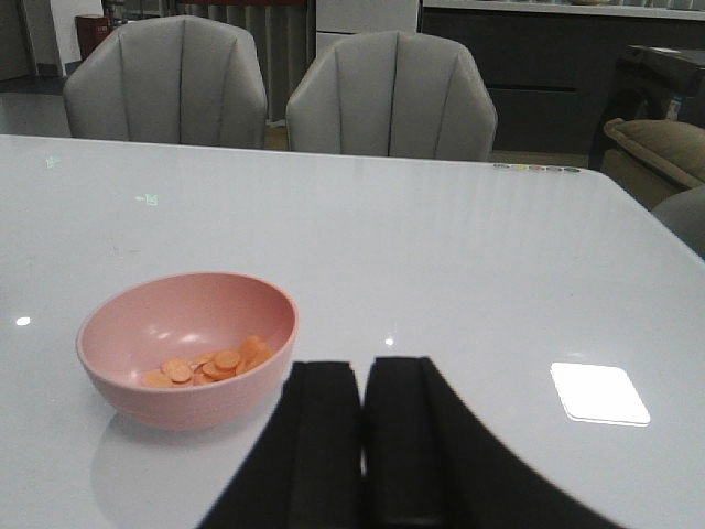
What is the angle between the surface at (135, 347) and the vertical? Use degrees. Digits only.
38

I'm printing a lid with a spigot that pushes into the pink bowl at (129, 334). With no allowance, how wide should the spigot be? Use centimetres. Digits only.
13.3

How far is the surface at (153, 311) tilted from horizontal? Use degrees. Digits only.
64

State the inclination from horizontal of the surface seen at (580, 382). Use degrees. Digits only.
1

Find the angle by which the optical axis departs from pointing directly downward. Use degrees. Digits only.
62

